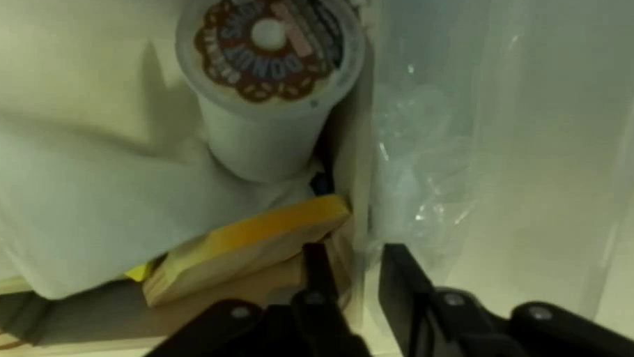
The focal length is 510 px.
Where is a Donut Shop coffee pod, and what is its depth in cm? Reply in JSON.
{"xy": [271, 41], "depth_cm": 13.1}
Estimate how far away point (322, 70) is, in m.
0.131
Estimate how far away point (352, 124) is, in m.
0.150
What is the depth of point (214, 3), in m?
0.135
